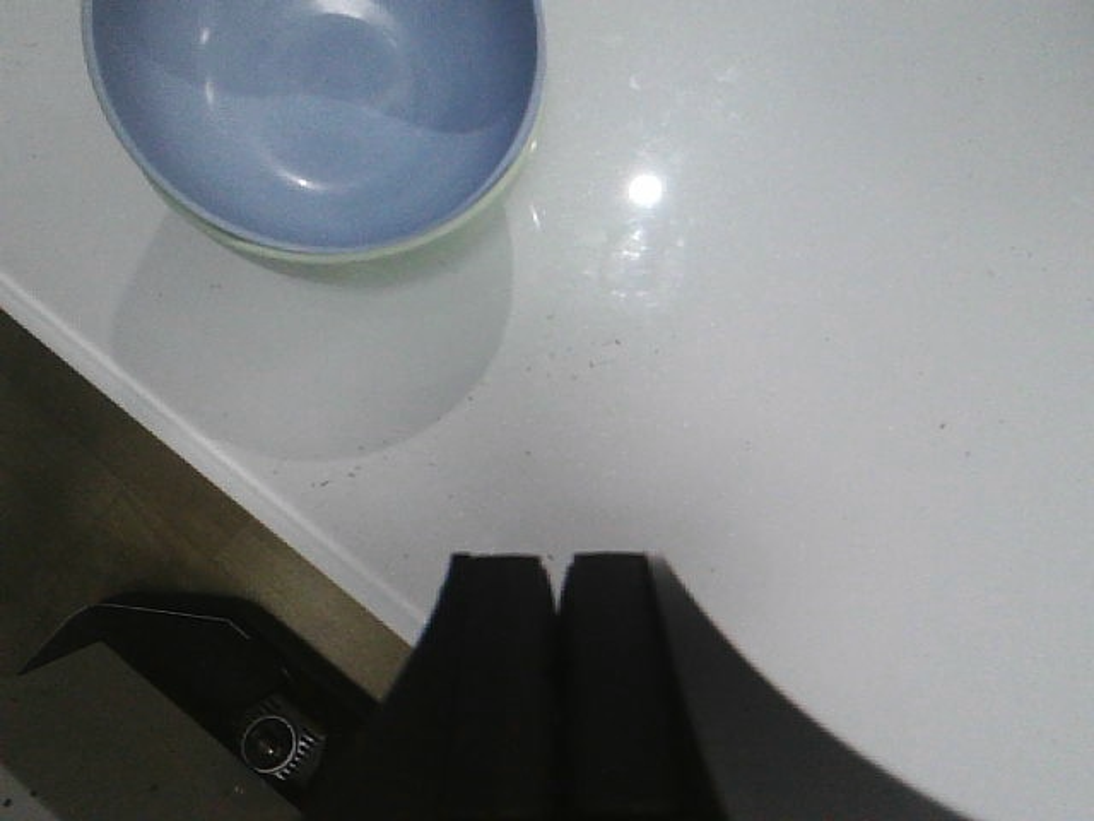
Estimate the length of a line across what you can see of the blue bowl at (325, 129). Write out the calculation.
True size ≈ 12.4 cm
Opposite edges: (115, 130), (530, 130)
Size in the image = 530 - 115 = 415 px
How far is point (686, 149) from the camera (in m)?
0.340
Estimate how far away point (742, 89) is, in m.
0.351
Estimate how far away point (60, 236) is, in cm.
31.8
